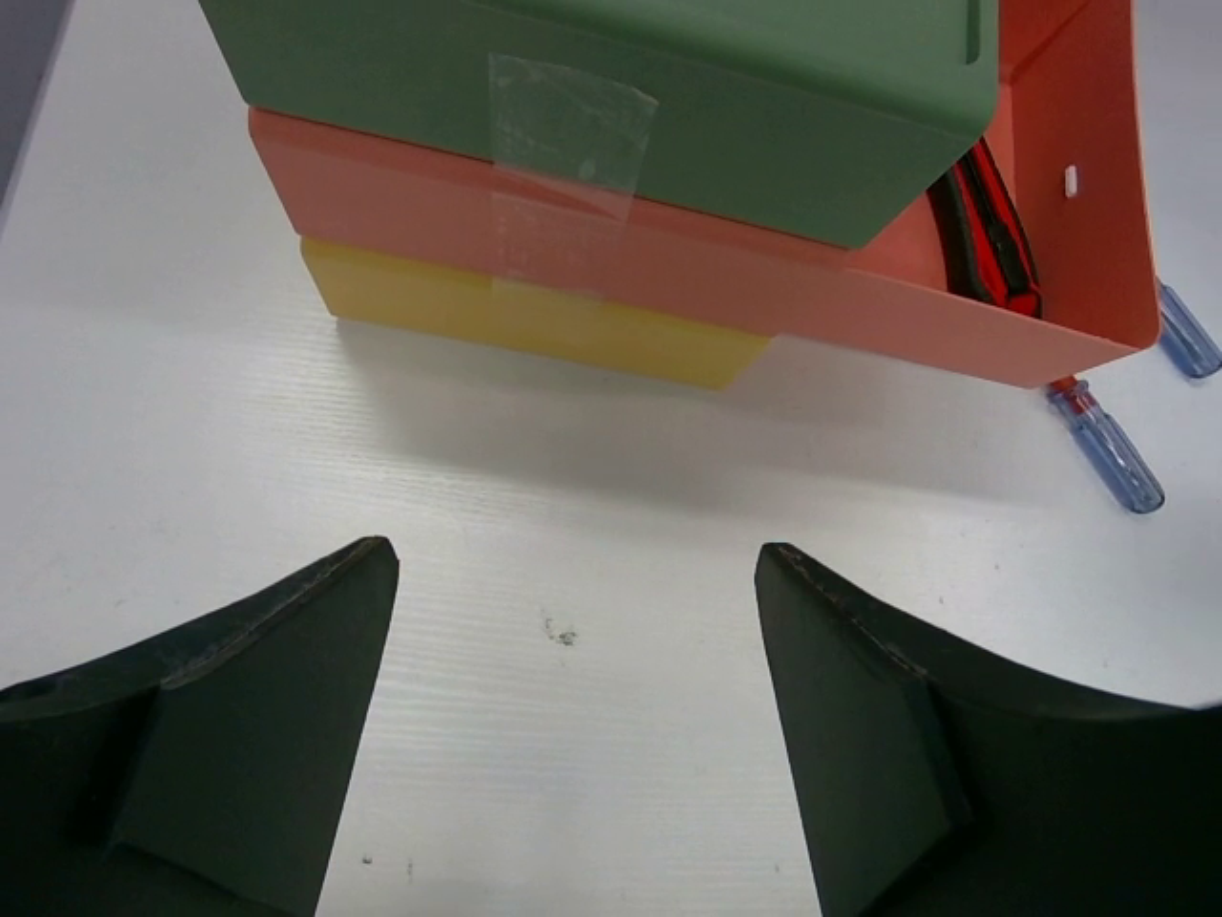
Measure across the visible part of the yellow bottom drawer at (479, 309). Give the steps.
True size ≈ 19.3 cm
Edge pixels: (313, 275), (745, 364)
Size in pixels = √((745 - 313)² + (364 - 275)²) = 441 px
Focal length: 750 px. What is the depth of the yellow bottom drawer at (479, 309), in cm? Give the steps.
Distance from the camera = focal length × true size / size in pixels = 750 × 19.3 / 441 = 32.8 cm
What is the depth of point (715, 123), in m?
0.195
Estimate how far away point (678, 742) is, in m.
0.343
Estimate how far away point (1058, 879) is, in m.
0.058
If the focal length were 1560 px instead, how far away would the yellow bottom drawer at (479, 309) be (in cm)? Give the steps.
Distance from the camera = focal length × true size / size in pixels = 1560 × 19.3 / 441 = 68.3 cm
